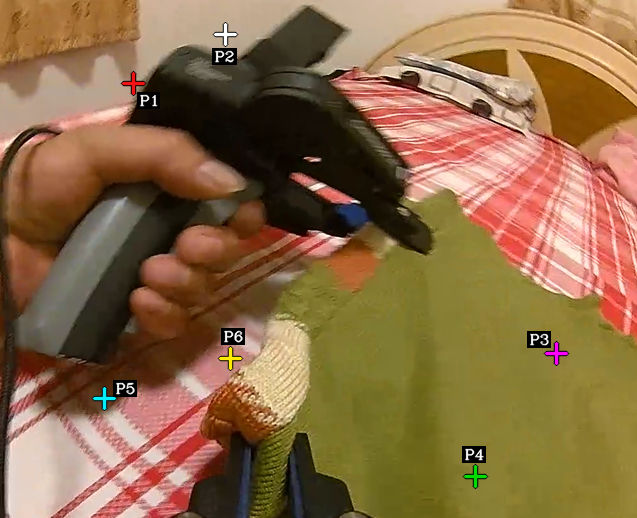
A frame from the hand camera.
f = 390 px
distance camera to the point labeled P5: 146 mm
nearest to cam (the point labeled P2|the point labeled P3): the point labeled P3
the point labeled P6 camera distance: 181 mm
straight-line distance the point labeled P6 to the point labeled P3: 193 mm
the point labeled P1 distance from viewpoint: 1384 mm
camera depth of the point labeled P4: 126 mm
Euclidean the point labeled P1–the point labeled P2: 522 mm
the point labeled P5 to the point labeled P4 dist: 159 mm
